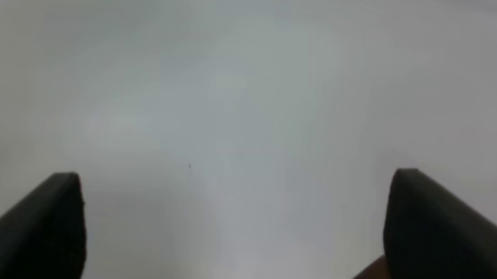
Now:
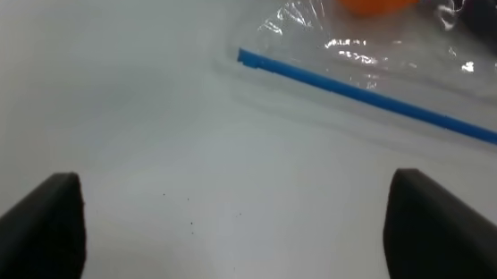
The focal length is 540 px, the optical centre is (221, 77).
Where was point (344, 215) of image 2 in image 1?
[349, 157]
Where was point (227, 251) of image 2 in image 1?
[227, 195]
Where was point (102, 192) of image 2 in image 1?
[96, 135]
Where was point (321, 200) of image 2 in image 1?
[325, 143]
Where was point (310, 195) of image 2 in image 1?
[314, 137]
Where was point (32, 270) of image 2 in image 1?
on the gripper
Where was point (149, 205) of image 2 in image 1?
[146, 148]
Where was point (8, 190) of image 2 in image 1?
out of view
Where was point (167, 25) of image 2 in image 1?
out of view
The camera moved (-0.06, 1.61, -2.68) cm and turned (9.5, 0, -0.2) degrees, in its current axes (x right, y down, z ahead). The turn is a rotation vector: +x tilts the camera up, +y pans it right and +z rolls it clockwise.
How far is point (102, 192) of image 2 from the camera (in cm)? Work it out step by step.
Same point in image 1: (96, 135)
Lens distortion: small
With the camera's turn undone = (96, 135) rotated by (-9.5, 0, 0.2) degrees = (92, 228)
Shift in y = 228 - 192 = 36 px
Pixels from centre = 228 - 77 = 151 px
Depth = (focal length * move down - pixels from centre * move ahead) / shift = (540 * 1.61 - 151 * (-2.68)) / 36 = (869.4 - (-404.68)) / 36 = 1274.08 / 36 = 35.4 cm
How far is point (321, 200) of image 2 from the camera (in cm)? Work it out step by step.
Same point in image 1: (325, 143)
Lens distortion: small
With the camera's turn undone = (325, 143) rotated by (-9.5, 0, 0.2) degrees = (328, 237)
Shift in y = 237 - 200 = 37 px
Pixels from centre = 237 - 77 = 160 px
Depth = (focal length * move down - pixels from centre * move ahead) / shift = (540 * 1.61 - 160 * (-2.68)) / 37 = (869.4 - (-428.8)) / 37 = 1298.2 / 37 = 35.1 cm
